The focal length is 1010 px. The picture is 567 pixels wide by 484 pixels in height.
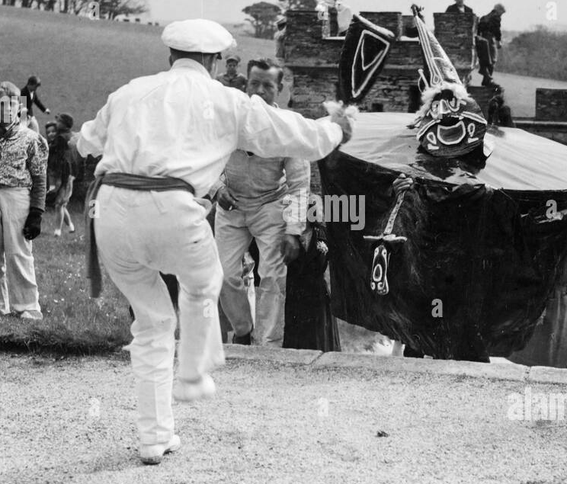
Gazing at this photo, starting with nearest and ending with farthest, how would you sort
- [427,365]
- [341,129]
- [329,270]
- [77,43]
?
[341,129]
[427,365]
[329,270]
[77,43]

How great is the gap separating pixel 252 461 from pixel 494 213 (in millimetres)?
2904

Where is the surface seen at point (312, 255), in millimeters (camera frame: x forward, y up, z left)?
(7583, -103, -215)

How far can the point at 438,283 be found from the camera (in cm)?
690

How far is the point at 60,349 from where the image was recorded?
271 inches

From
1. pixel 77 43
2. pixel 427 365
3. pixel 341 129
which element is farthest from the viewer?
pixel 77 43

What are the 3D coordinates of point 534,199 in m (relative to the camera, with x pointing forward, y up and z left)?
(6.95, 0.30, -1.74)

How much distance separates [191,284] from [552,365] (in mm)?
5035

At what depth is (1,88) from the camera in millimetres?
7835

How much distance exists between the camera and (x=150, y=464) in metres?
4.63

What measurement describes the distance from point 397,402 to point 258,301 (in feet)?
6.48

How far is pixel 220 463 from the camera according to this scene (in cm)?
464

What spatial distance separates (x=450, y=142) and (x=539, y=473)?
331cm

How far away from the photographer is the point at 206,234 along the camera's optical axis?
452cm

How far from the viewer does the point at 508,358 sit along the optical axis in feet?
29.6

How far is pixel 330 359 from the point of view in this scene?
6682 millimetres

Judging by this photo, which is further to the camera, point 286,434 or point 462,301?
point 462,301

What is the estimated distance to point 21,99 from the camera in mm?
9476

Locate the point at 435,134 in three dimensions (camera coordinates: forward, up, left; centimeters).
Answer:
(735, 79, -111)

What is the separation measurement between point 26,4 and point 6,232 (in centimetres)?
1873

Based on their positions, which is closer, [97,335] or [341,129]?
[341,129]

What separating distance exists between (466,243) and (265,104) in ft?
8.82
